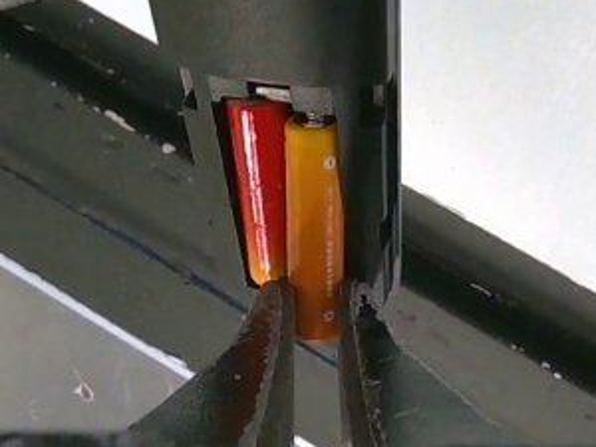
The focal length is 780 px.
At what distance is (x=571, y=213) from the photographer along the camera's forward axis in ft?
0.904

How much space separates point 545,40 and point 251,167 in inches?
5.89

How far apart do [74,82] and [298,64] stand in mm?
243

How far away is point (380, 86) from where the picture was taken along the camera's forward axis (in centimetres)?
12.0

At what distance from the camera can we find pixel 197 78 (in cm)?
12.7

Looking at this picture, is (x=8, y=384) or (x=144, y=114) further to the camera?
(x=8, y=384)

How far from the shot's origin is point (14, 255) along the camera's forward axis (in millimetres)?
409

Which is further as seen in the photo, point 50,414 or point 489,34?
point 50,414

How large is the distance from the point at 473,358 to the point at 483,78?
12.4 centimetres

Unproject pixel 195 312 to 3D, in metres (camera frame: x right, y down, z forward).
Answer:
(-0.049, 0.043, 0.377)

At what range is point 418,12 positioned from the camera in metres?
0.258

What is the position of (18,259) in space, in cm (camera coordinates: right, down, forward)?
(-14.5, 1.8, 41.0)

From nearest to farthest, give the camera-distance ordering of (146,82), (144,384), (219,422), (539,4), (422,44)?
1. (219,422)
2. (539,4)
3. (422,44)
4. (146,82)
5. (144,384)

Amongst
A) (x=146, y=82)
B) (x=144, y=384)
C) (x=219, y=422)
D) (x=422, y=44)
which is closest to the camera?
(x=219, y=422)

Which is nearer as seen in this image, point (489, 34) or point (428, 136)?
point (489, 34)

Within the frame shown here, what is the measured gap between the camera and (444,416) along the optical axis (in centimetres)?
8.2

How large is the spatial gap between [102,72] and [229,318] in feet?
0.414

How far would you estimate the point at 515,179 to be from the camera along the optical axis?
0.277m

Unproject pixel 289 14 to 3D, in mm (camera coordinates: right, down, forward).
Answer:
(-1, -30, 112)

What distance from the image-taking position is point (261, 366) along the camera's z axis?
100 millimetres

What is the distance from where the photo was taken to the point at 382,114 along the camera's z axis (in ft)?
0.408

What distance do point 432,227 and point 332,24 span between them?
0.663ft

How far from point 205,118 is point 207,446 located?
71mm
